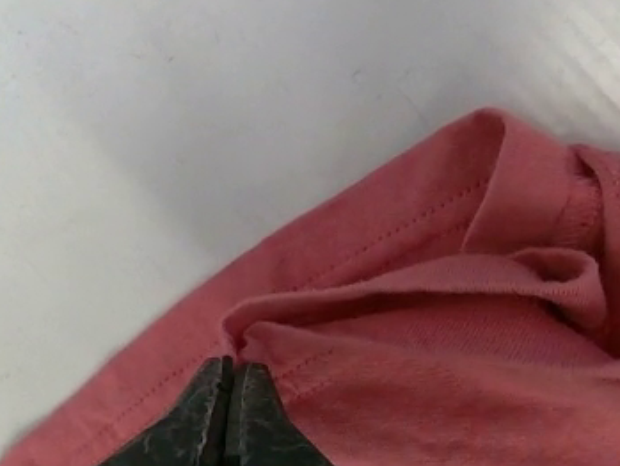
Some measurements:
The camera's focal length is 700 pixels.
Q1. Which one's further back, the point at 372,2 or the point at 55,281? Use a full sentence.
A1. Out of the point at 372,2 and the point at 55,281, the one further from the camera is the point at 55,281.

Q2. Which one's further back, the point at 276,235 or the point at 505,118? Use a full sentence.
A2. Out of the point at 276,235 and the point at 505,118, the one further from the camera is the point at 276,235.

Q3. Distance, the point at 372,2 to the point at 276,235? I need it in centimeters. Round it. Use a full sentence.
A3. The Euclidean distance from the point at 372,2 to the point at 276,235 measures 5 cm.

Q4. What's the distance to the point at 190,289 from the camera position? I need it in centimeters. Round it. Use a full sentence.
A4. The distance between the lens and the point at 190,289 is 17 cm.

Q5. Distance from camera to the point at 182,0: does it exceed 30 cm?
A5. No.

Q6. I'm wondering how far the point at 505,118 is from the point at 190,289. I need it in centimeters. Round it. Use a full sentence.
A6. The point at 190,289 and the point at 505,118 are 8 cm apart.

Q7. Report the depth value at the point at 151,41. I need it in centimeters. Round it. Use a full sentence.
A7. Along the camera's viewing axis, the point at 151,41 is 16 cm out.

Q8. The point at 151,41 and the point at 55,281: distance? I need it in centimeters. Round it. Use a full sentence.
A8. A straight line from the point at 151,41 to the point at 55,281 would be 7 cm long.

